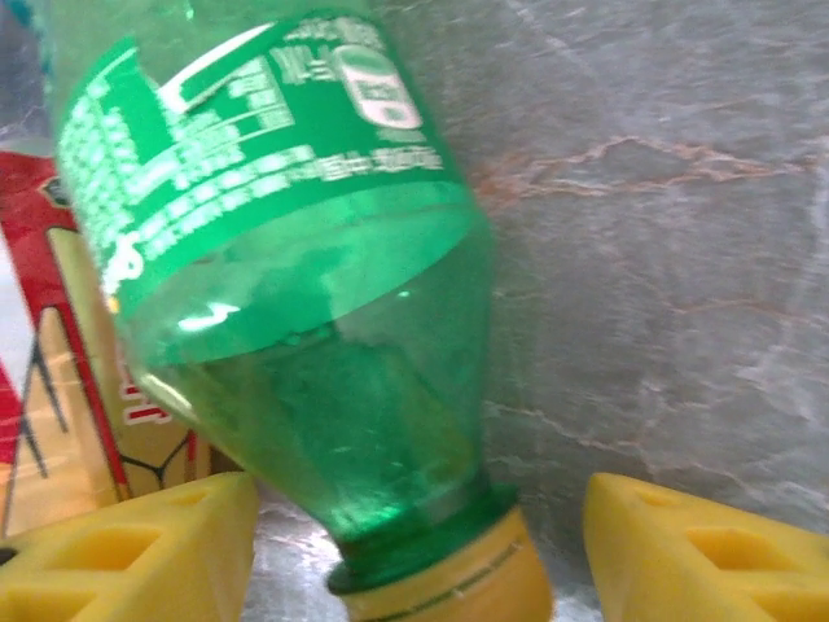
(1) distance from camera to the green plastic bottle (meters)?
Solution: 0.060
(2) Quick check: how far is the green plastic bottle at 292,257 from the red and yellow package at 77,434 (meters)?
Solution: 0.056
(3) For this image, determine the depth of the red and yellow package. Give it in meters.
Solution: 0.084
